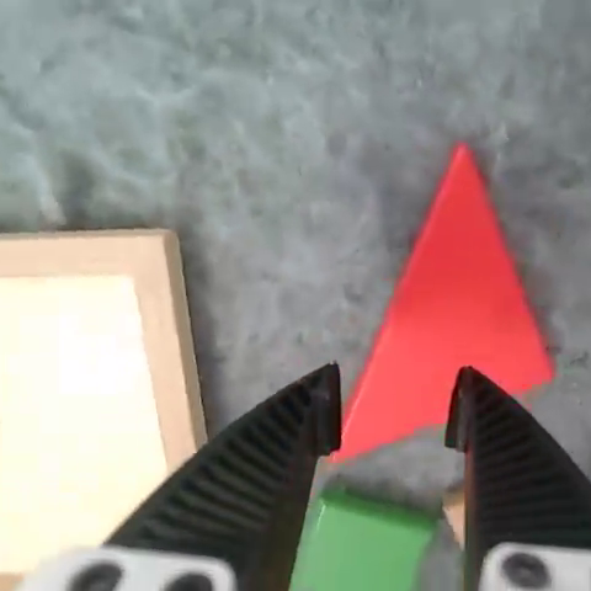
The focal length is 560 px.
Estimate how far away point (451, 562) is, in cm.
17.8
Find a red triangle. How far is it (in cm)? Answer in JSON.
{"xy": [454, 309], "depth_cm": 15.2}
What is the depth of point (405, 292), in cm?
15.0
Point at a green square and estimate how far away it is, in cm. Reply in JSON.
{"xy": [363, 536], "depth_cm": 16.6}
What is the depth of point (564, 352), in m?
0.16
